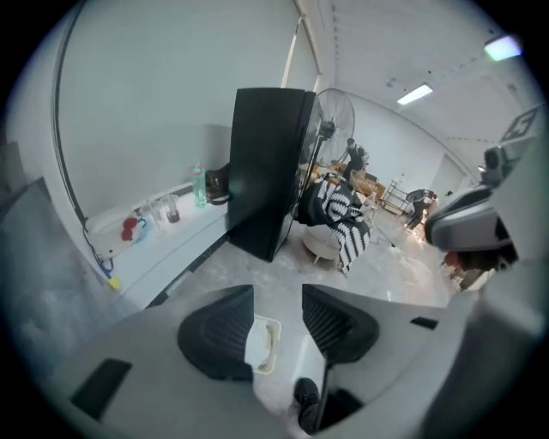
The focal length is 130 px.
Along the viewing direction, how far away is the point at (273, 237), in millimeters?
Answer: 835 mm
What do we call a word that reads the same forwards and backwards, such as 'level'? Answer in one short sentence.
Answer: It is called a palindrome.
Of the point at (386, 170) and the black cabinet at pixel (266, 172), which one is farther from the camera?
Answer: The point at (386, 170)
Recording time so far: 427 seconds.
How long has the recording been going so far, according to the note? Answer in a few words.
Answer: 427 seconds
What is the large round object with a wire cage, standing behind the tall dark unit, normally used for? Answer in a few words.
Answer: Blowing air to cool people
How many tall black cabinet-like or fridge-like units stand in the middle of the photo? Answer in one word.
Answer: One
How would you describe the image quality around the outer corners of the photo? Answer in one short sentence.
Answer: The corners are blacked out by the round edge of a wide-angle lens.
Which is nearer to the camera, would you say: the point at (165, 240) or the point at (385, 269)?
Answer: The point at (165, 240)
